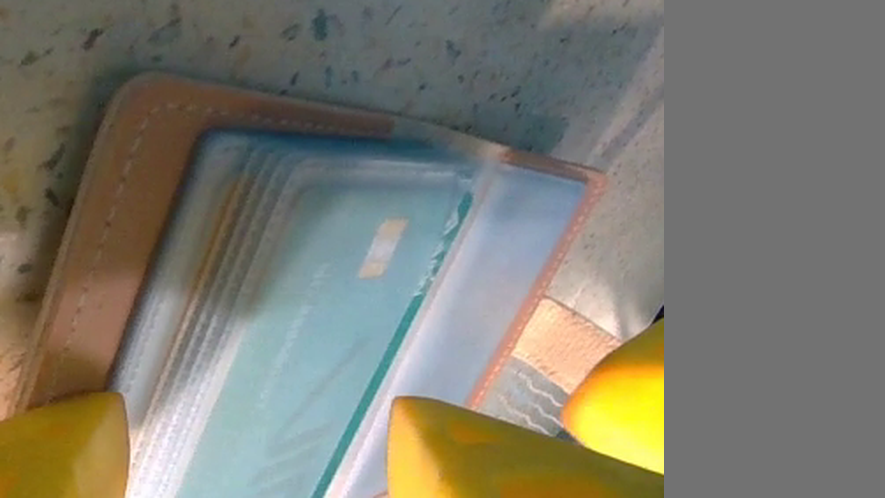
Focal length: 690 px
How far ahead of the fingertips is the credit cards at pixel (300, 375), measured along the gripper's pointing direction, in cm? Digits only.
2.1
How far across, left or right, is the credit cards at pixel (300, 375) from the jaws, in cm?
0.7 to the right
